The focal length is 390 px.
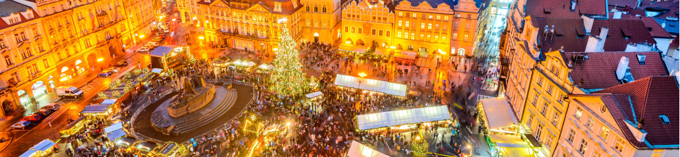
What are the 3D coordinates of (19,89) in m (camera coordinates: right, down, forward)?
(-42.88, 1.47, 51.84)

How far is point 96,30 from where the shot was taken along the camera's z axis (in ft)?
221

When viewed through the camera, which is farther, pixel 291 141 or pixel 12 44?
pixel 12 44

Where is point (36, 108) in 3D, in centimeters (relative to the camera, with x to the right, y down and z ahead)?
(-4127, 406, 5269)

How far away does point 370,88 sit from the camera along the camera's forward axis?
5356cm

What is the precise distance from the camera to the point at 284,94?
5284cm

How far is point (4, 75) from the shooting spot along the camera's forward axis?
164ft

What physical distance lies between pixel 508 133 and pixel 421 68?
83.8 ft

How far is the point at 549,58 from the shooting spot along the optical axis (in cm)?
3638

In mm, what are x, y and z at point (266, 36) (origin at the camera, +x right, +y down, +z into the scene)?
(-14140, -8003, 74125)

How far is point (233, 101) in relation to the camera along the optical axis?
52.4 m

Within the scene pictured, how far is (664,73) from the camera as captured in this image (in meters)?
33.4

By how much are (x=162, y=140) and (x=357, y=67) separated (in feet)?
114

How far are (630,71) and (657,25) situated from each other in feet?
44.9

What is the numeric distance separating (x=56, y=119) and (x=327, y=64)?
39.6 m

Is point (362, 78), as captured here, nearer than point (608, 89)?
No

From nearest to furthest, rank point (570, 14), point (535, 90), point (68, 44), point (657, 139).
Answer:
point (657, 139) < point (535, 90) < point (570, 14) < point (68, 44)

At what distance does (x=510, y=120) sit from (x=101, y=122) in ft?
156

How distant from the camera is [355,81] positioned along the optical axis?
5512 cm

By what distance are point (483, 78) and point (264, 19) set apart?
40.1 meters

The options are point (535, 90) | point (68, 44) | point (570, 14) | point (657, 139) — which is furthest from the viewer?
point (68, 44)

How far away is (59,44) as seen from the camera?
5938 centimetres
